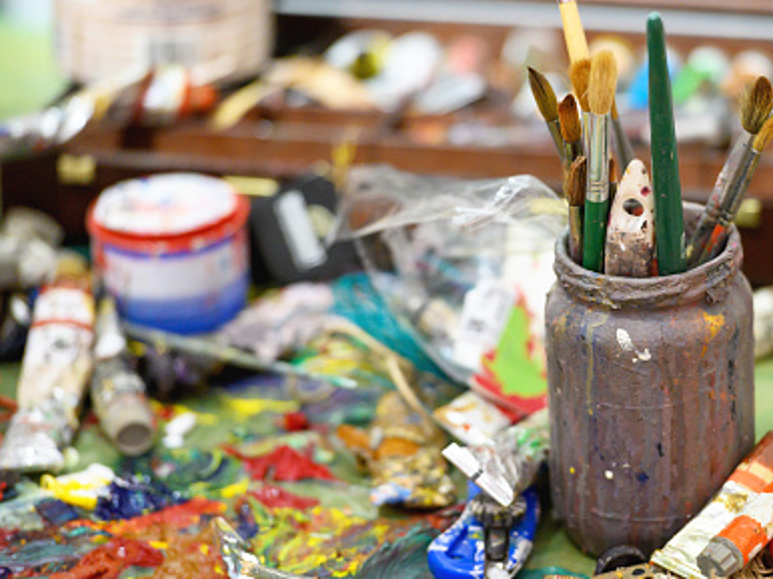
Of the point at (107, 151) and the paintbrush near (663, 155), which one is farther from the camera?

The point at (107, 151), by depth.

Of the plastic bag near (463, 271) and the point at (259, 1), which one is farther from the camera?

The point at (259, 1), by depth.

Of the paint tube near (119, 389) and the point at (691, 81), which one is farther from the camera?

The point at (691, 81), by depth.

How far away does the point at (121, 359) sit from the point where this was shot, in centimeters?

102.1 centimeters, roughly.

